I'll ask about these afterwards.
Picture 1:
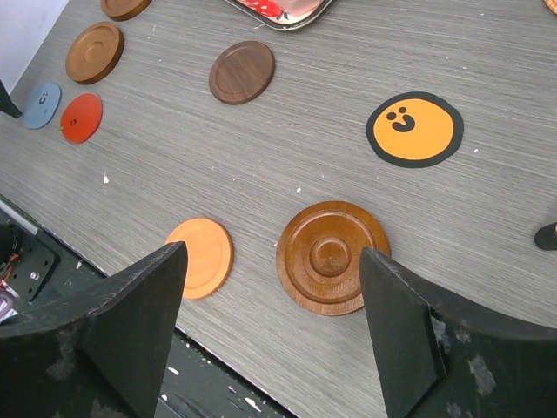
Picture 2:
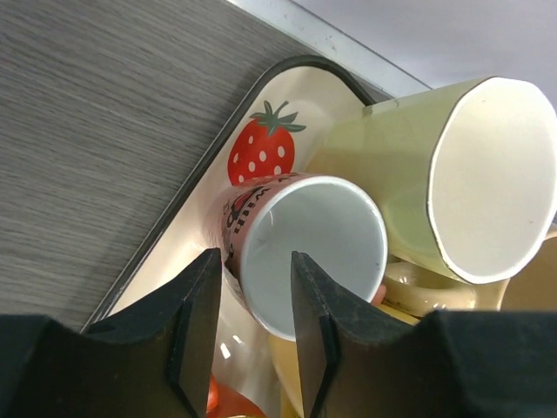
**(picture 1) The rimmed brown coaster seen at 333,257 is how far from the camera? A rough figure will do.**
14 inches

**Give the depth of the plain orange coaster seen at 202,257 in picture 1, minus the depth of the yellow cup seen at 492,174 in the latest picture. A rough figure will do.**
10 inches

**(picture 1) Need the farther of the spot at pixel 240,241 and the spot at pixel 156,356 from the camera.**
the spot at pixel 240,241

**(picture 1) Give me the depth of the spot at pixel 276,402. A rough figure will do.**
14 inches

